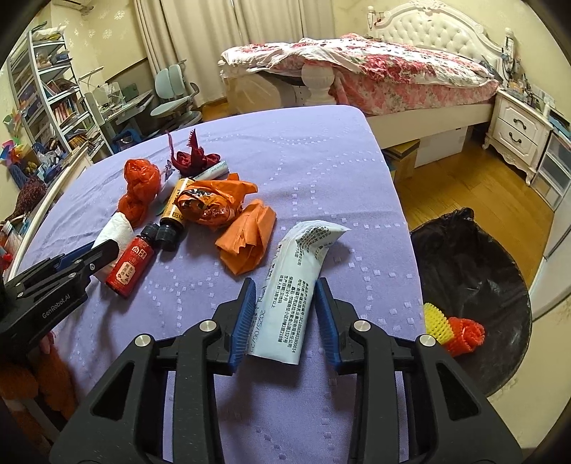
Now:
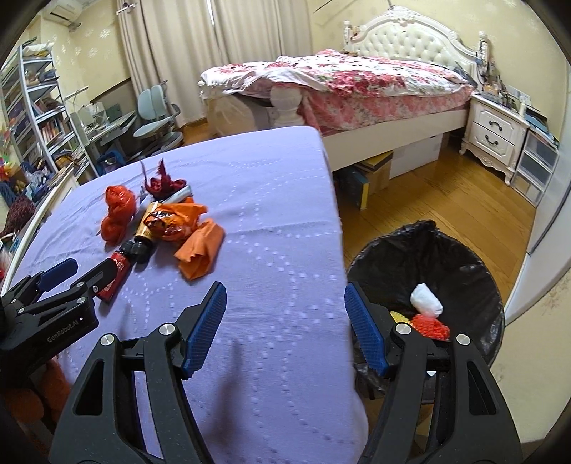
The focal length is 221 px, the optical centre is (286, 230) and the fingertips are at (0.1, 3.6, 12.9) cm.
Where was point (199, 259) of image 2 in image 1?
[249, 250]
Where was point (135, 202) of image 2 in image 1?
[159, 179]
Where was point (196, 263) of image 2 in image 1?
[245, 255]
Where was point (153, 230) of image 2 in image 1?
[185, 211]
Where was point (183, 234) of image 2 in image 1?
[226, 218]
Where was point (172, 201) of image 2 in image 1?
[205, 178]
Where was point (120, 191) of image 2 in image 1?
[142, 165]
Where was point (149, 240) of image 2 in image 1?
[179, 223]
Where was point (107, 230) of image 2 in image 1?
[125, 210]
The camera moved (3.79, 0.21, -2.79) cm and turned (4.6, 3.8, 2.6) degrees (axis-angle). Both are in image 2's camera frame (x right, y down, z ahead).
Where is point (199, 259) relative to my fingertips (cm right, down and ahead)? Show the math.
Same point in image 1: (249, 250)
Lens distortion: too large to triangulate
Depth ≈ 16.7 cm
Right of the camera ≈ -7.0 cm
Down from the camera ≈ 2.3 cm
Offset = (right, down, depth) - fingertips = (-7.0, 2.3, 16.7) - (0.1, 3.6, 12.9) = (-7.1, -1.3, 3.8) cm
Between the fingers? no
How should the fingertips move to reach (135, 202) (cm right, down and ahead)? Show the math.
Same point in image 1: (159, 179)
Lens distortion: too large to triangulate
Depth ≈ 22.4 cm
Right of the camera ≈ -18.7 cm
Down from the camera ≈ -3.4 cm
Offset = (right, down, depth) - fingertips = (-18.7, -3.4, 22.4) - (0.1, 3.6, 12.9) = (-18.8, -7.0, 9.5) cm
Between the fingers? no
